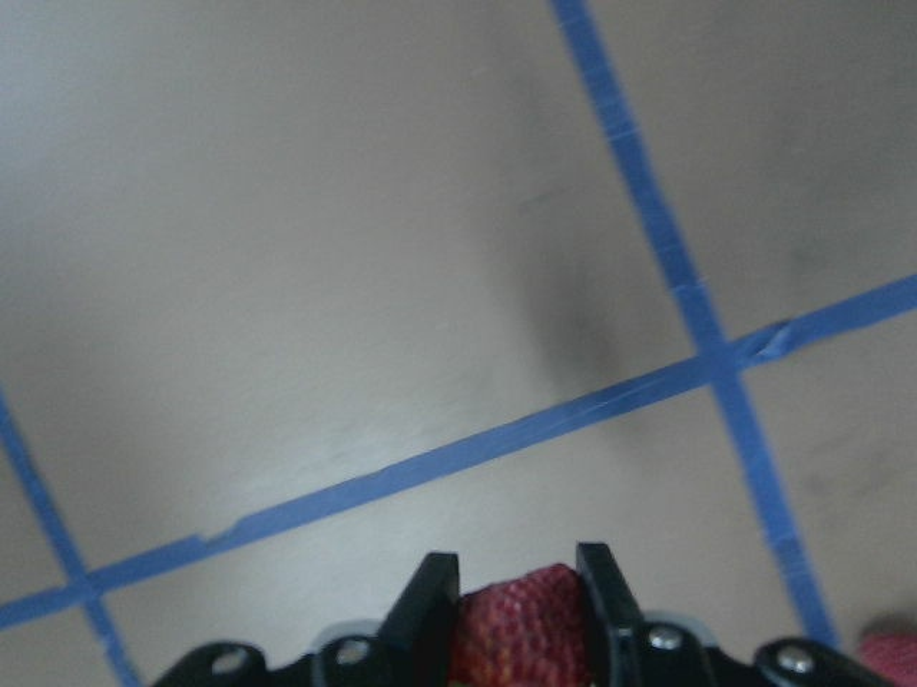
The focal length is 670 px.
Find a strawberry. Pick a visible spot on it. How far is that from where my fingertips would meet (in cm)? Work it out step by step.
Where the fingertips would meet: at (511, 585), depth ≈ 16.0 cm
Strawberry: at (520, 629), depth ≈ 12.8 cm
Ahead = object depth - fingertip depth = 12.8 - 16.0 = -3.2 cm
Right of the fingertips ≈ -0.1 cm
Down from the fingertips ≈ -0.3 cm
Distance = √(ahead² + right² + down²) = √((-3.2)² + (-0.1)² + (-0.3)²) = 3.2 cm
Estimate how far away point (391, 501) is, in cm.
22.9
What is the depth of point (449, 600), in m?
0.138
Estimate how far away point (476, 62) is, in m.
0.203
